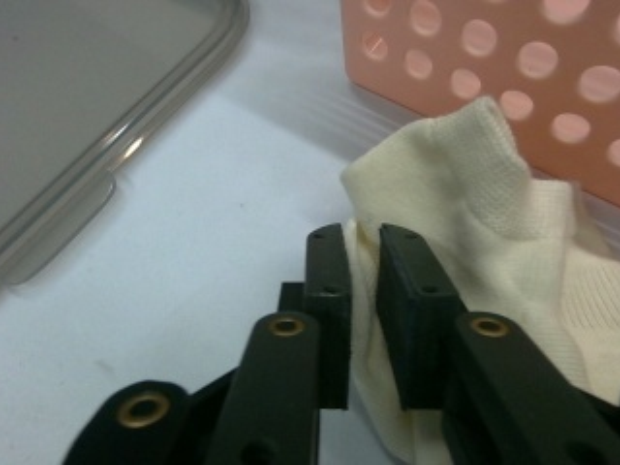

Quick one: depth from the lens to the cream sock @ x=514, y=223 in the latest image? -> 87 mm.
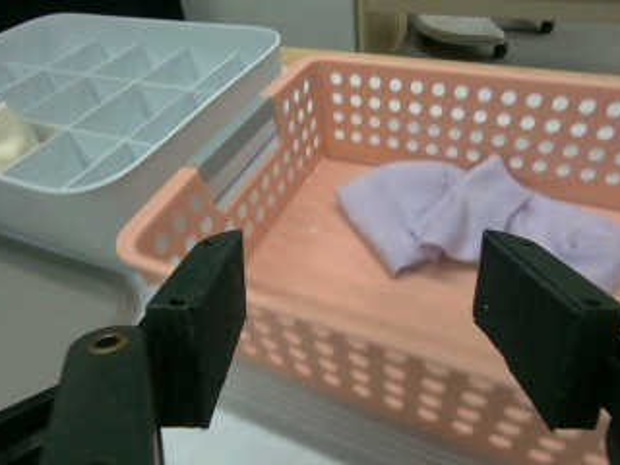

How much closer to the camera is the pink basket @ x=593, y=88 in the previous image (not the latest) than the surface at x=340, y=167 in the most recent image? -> 247 mm.
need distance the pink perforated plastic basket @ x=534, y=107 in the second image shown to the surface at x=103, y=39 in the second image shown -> 439 mm.
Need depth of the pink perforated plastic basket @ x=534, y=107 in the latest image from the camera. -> 259 mm.
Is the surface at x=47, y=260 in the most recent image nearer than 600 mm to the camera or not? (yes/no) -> Yes.
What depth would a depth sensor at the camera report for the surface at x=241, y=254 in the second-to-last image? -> 124 mm.
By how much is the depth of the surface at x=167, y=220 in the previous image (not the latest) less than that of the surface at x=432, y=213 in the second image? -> 135 mm.
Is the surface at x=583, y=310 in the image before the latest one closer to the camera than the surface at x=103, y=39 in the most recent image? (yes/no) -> Yes.
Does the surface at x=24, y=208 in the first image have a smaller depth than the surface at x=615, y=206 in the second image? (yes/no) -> Yes.
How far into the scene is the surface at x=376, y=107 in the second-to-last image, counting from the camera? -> 145 mm.
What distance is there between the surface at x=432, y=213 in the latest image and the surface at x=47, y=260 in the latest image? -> 270 mm.
